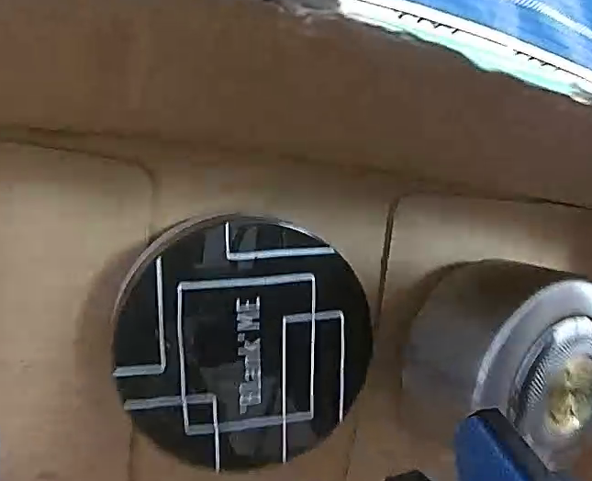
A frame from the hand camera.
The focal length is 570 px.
From the viewpoint of this photo, point (296, 201) is 0.170m away.
From the viewpoint of this photo, point (79, 337) is 0.159m away.
From the viewpoint of this photo, point (509, 208) is 0.200m away.
